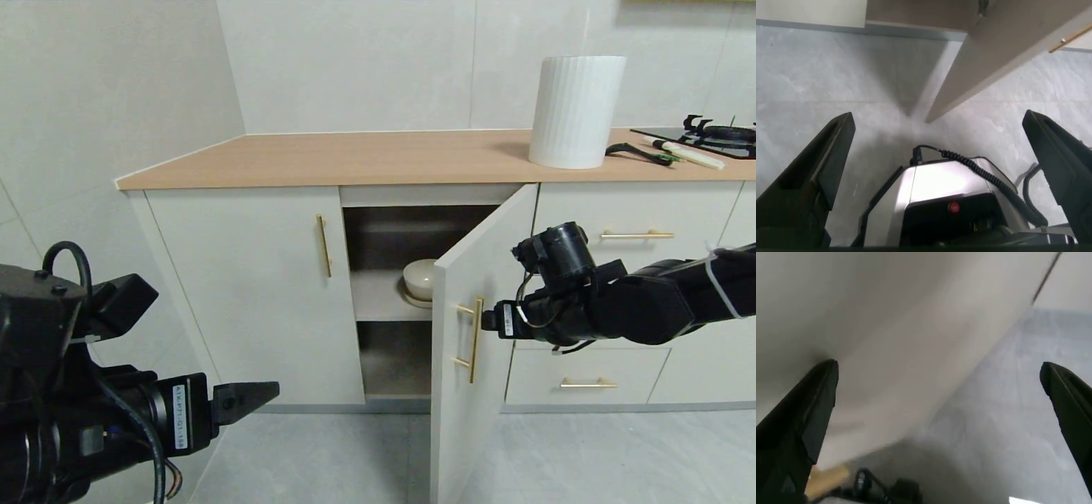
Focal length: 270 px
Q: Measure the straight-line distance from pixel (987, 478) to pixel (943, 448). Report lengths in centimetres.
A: 13.2
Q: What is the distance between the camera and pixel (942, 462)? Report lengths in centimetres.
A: 71.2
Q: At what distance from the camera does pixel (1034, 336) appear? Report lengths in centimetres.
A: 71.1
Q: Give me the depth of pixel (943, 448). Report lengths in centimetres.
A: 71.7
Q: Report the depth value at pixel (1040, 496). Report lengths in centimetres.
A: 64.7
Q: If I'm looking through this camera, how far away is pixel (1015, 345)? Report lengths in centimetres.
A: 71.8
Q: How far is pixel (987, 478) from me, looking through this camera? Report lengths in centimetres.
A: 68.1
